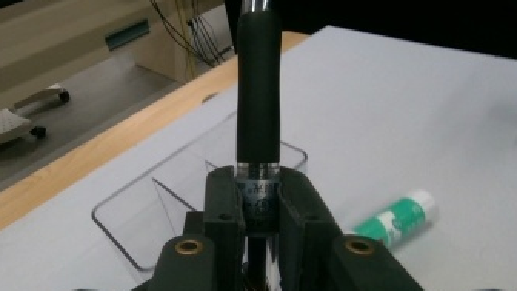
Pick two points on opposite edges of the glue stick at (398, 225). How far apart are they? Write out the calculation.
Physical size ≈ 2.5 cm
Edges: (387, 207), (406, 237)
Size in the image = √((406 − 387)² + (237 − 207)²) = 36 px
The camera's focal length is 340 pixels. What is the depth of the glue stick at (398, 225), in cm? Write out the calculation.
Depth = focal length × physical size ÷ size in the image = 340 × 2.5 ÷ 36 = 23.6 cm
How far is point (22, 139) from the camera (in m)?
1.693
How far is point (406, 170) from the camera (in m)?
0.310
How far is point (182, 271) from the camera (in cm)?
6.3
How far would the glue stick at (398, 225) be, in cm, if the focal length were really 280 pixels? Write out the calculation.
Depth = focal length × physical size ÷ size in the image = 280 × 2.5 ÷ 36 = 19.4 cm
